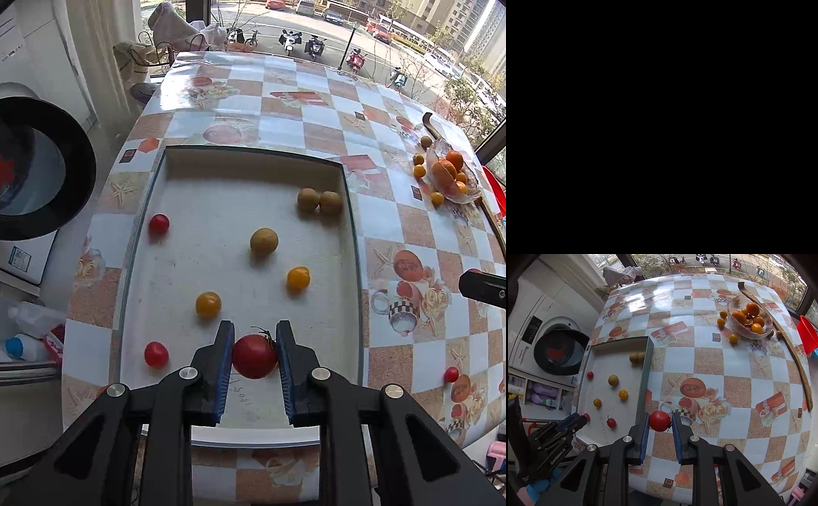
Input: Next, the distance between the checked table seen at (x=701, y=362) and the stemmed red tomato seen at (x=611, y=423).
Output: About 9.6 in.
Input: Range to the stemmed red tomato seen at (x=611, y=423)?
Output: About 9.9 in.
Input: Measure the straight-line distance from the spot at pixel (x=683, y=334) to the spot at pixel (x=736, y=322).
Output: About 5.2 in.
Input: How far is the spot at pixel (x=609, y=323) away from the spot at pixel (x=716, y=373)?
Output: About 15.5 in.
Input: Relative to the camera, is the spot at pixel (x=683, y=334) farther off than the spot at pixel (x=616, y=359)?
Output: No.
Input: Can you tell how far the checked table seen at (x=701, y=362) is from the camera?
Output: About 9.5 in.
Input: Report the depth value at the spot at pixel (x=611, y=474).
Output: About 1.8 in.
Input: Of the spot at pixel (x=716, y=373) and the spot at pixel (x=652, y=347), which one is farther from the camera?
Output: The spot at pixel (x=652, y=347).
